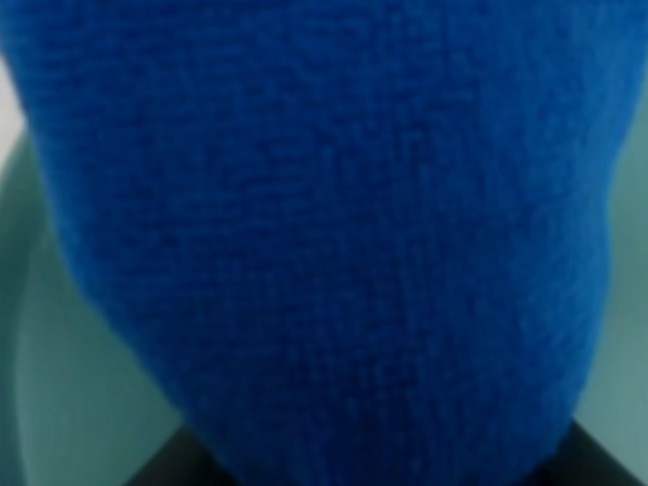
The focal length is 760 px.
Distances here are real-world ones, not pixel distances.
Question: Distance between point (48, 231) and point (618, 432) please
Round it.
Answer: 0.15 m

Question: Distance between point (49, 383) and point (622, 224) please
Round it.
Answer: 0.15 m

Question: Distance between point (107, 453) and point (1, 291) please
Round it.
Answer: 0.05 m

